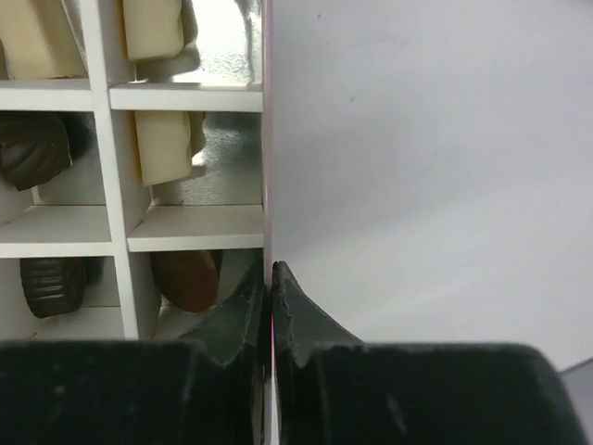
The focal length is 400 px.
Question: What distance separates the surface at [535, 44] from the camera?
[1] 24.4 cm
[2] 13.5 cm
Answer: 1

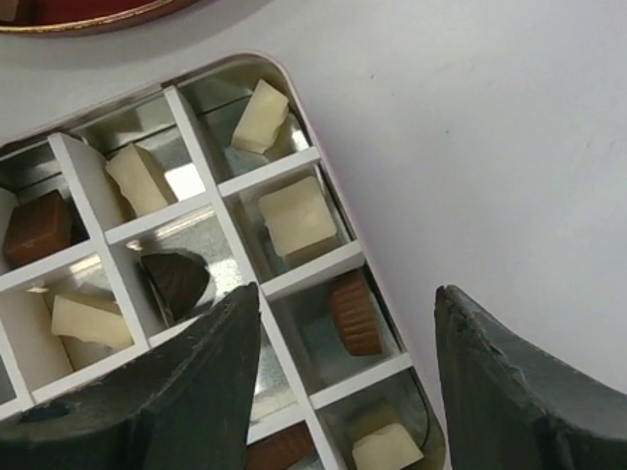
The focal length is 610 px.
Question: What distance separates the surface at [144, 398] from the camera?
[1] 17.8 cm
[2] 8.1 cm
[3] 3.7 cm
[4] 1.7 cm
Answer: 2

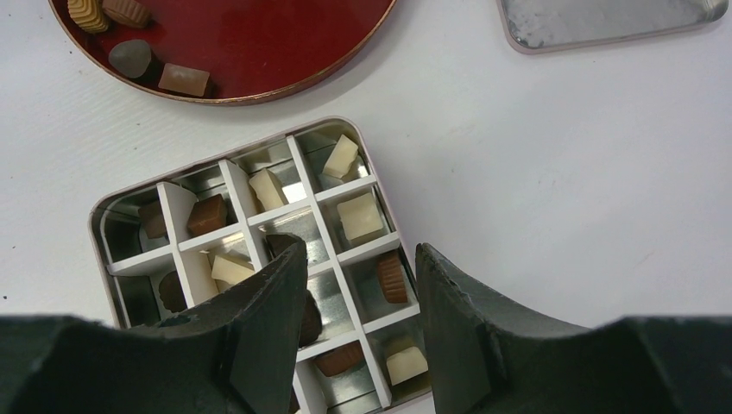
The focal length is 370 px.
Question: What distance separates the surface at [518, 187] from the camera?
[1] 29.2 cm
[2] 14.7 cm
[3] 20.7 cm
[4] 10.5 cm
Answer: 1

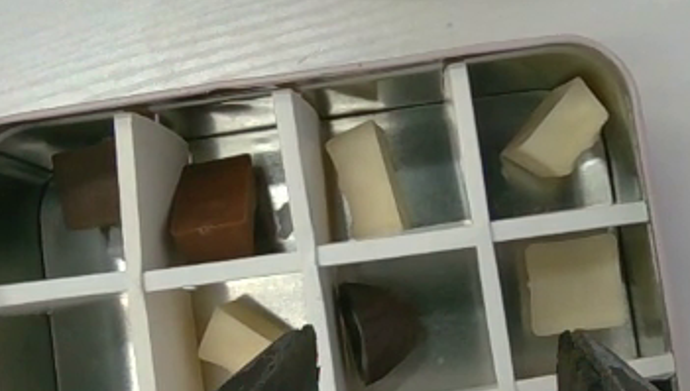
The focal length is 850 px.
Question: What distance separates the surface at [142, 152] from the camera?
[1] 6.0 cm
[2] 3.0 cm
[3] 11.9 cm
[4] 23.6 cm
Answer: 4

